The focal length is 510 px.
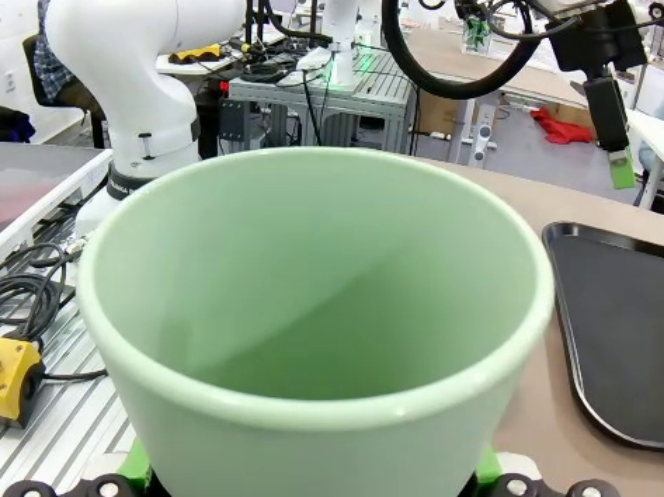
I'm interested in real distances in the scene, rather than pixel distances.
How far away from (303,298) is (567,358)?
0.35 metres

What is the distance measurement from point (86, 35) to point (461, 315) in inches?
19.30

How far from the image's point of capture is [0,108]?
6.918 ft

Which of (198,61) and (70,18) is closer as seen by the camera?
(70,18)

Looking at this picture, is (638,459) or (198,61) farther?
(198,61)

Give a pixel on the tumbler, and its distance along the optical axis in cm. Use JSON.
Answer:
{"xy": [317, 362], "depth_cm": 14.1}

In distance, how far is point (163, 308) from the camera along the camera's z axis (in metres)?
0.11

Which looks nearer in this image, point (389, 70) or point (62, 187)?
point (62, 187)

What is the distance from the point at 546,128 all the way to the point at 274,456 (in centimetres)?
443.8

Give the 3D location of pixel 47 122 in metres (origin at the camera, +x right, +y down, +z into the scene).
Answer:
(-1.787, -0.808, 2.778)

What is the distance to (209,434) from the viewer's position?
0.197ft

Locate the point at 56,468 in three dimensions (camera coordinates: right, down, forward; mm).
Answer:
(-262, 210, 402)

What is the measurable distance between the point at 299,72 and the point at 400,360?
1.67m

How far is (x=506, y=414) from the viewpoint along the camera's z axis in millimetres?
346

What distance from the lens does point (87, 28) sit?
43.7 cm

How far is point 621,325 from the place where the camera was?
440mm

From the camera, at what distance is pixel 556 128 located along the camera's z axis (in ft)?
12.76

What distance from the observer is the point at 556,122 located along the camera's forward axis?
13.134 ft
